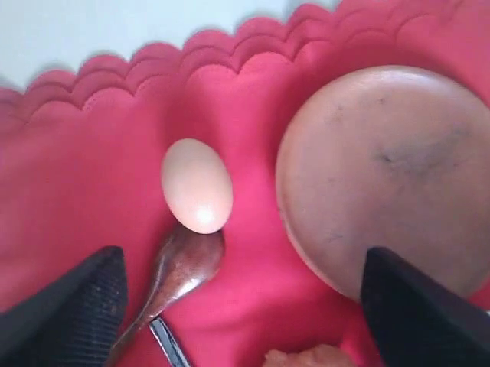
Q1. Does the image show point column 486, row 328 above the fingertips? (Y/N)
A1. N.

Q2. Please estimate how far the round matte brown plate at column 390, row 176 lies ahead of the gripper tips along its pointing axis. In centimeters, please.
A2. 12.3 centimeters ahead.

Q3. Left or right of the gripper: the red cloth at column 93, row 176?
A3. Pretty sure it's left.

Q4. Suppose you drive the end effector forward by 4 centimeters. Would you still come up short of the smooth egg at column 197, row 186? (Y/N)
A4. Y

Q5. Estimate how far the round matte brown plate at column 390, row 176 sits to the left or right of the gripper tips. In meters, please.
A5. About 0.094 meters right, I think.

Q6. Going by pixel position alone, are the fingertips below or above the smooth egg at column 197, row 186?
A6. In the photo, the fingertips are below the smooth egg at column 197, row 186.

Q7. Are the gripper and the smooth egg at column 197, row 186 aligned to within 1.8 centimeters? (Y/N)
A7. N

